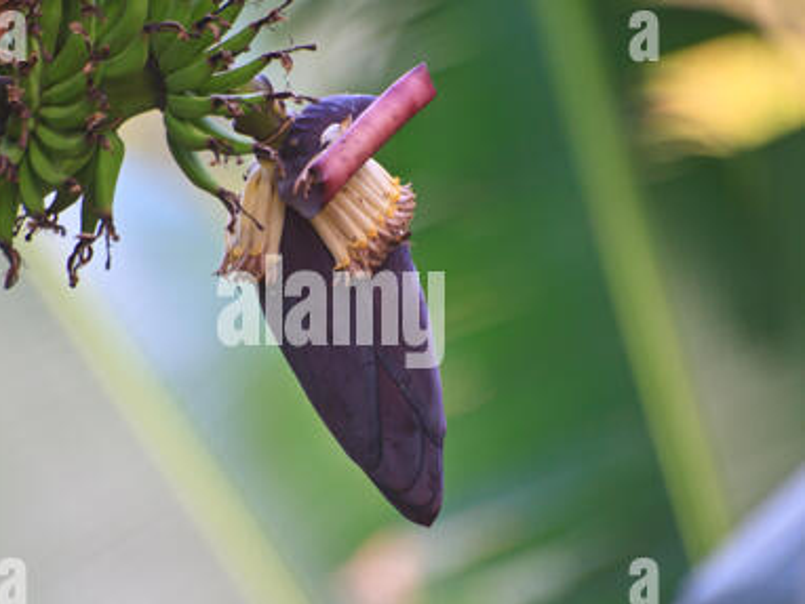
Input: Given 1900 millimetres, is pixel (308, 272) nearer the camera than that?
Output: yes
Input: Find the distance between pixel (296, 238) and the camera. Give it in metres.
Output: The depth is 1.235 metres.
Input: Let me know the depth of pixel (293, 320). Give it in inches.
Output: 49.4 inches from the camera.
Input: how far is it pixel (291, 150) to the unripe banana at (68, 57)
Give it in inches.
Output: Around 6.6 inches, point to point.
